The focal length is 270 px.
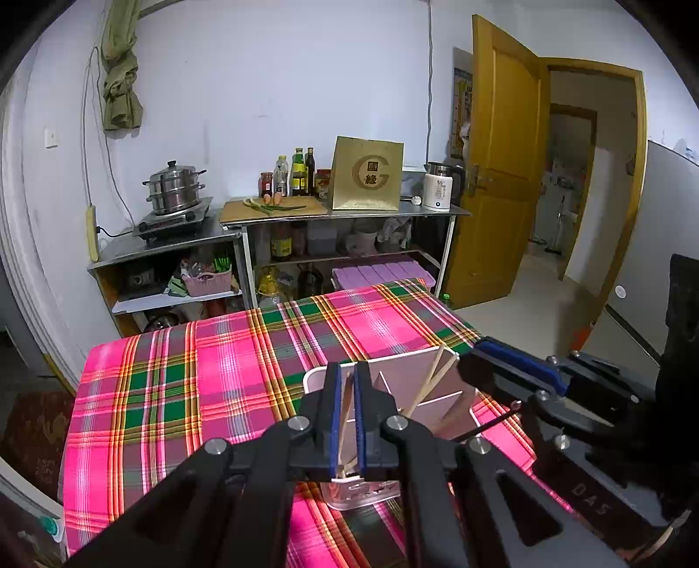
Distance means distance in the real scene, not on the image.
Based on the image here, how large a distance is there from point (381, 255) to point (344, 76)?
1094 mm

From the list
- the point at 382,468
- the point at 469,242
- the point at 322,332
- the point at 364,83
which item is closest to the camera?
the point at 382,468

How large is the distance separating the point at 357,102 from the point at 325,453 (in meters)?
1.592

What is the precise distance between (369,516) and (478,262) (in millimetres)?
1651

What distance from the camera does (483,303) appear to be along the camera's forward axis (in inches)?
72.16

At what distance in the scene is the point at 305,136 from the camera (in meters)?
1.221

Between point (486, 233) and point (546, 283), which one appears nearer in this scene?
point (486, 233)

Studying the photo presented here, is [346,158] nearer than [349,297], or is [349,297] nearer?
[349,297]

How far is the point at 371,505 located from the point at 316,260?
51.52 inches

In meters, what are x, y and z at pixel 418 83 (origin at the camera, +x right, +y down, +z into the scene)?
(0.441, -1.306, 1.185)

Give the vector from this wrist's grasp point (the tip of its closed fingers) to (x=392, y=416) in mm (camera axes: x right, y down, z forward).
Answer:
(16, 3, -50)

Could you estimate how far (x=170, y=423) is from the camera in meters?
0.289

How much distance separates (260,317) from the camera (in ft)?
1.655

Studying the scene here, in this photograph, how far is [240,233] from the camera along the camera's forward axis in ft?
3.116

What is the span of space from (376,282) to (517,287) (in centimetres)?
156.3

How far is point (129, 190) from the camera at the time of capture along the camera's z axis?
1.009 metres

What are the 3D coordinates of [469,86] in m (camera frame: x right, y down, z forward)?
(0.809, -1.391, 1.192)

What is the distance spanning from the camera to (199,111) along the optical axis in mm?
956

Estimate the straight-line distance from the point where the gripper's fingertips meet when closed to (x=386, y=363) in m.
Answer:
0.125

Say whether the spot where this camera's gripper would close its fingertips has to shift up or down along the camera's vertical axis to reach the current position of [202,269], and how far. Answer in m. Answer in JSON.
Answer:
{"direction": "up", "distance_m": 0.162}

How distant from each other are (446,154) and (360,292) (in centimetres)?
145.8

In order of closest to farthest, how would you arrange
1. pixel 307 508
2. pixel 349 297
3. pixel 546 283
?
pixel 307 508, pixel 349 297, pixel 546 283

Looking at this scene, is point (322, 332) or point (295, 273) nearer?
point (322, 332)

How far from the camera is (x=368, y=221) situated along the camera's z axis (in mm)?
1511

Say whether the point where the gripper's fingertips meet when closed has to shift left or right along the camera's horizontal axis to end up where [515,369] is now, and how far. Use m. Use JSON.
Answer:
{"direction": "right", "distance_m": 0.081}

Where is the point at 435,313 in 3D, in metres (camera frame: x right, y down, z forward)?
(0.187, 0.026, 0.538)

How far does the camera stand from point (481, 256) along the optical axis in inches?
61.16
